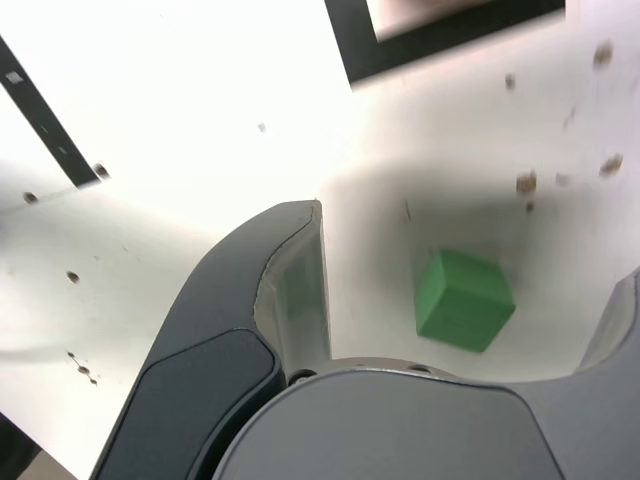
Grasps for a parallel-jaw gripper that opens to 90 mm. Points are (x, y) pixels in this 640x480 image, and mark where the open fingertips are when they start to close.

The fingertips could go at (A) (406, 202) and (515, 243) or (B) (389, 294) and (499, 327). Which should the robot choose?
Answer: B

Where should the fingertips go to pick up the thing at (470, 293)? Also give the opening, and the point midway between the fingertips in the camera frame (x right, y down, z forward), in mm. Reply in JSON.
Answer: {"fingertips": [[407, 318], [490, 246]], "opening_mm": 72, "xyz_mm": [79, 27, 239]}

